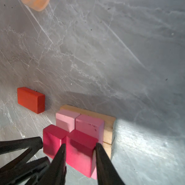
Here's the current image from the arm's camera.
farther from viewpoint the point at (184, 164) vs the red brick at pixel (31, 100) ... The red brick at pixel (31, 100).
camera-to-point at (157, 169) distance ... 117 mm.
range the red brick at pixel (31, 100) to the point at (81, 45) ... 119 mm.
closer: the point at (37, 62) or the point at (92, 158) ... The point at (92, 158).
